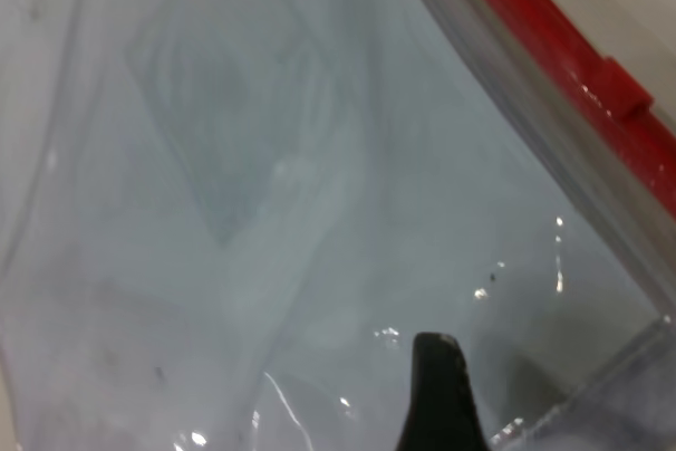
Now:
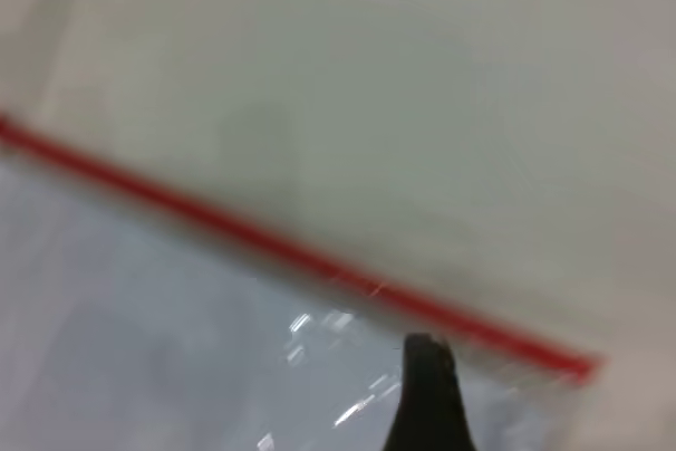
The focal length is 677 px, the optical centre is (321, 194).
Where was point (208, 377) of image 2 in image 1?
[354, 221]
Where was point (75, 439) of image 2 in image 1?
[206, 329]
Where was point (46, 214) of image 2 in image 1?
[123, 61]
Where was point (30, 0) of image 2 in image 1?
out of view
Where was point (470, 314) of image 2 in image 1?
out of view
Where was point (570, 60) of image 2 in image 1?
out of view
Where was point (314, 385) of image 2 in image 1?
[516, 201]
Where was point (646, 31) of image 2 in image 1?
out of view
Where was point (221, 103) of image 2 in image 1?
out of view
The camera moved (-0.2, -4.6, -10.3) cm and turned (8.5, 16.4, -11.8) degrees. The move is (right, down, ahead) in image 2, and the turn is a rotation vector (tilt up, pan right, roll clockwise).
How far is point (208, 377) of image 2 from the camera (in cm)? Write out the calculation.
In image 1: (354, 221)
Lens distortion: small
With the camera's turn undone = (354, 221) rotated by (-8.5, -16.4, 11.8) degrees = (140, 311)
Parallax in x = 140 - 208 = -68 px
Pixels from centre = 140 - 321 = -181 px
Depth = (focal length · move right - pixels from centre · move ahead) / parallax = (677 · (-0.2) - (-181) · (-10.3)) / (-68) = (-135.4 - 1864.3) / (-68) = -1999.7 / (-68) = 29.4 cm
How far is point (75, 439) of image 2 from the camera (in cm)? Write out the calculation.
In image 1: (206, 329)
Lens distortion: small
With the camera's turn undone = (206, 329) rotated by (-8.5, -16.4, 11.8) degrees = (-60, 405)
Parallax in x = -60 - 75 = -135 px
Pixels from centre = -60 - 321 = -381 px
Depth = (focal length · move right - pixels from centre · move ahead) / parallax = (677 · (-0.2) - (-381) · (-10.3)) / (-135) = (-135.4 - 3924.3) / (-135) = -4059.7 / (-135) = 30.1 cm
